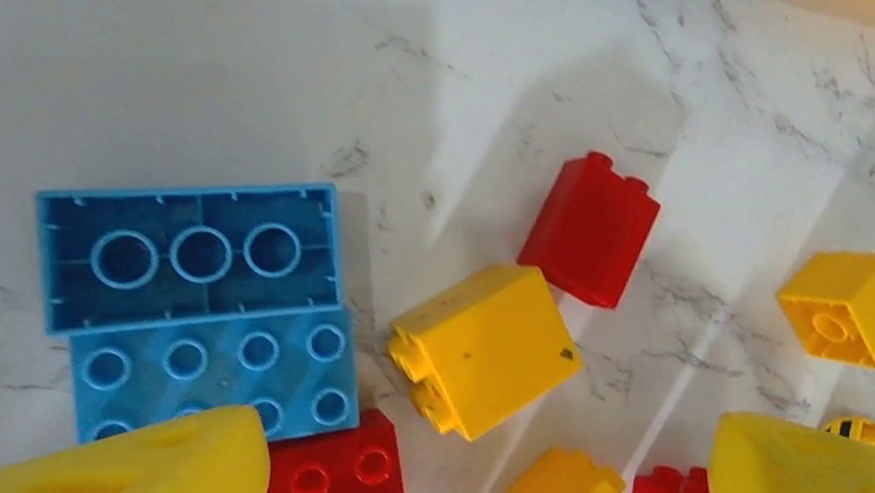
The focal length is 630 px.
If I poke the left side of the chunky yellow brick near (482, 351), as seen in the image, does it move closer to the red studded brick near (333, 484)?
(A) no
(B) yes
(A)
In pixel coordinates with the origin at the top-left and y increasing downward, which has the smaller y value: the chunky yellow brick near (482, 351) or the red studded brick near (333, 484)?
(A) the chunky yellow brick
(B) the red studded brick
(A)
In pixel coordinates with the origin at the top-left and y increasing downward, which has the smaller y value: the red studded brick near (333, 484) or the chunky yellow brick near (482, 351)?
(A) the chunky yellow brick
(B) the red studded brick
(A)
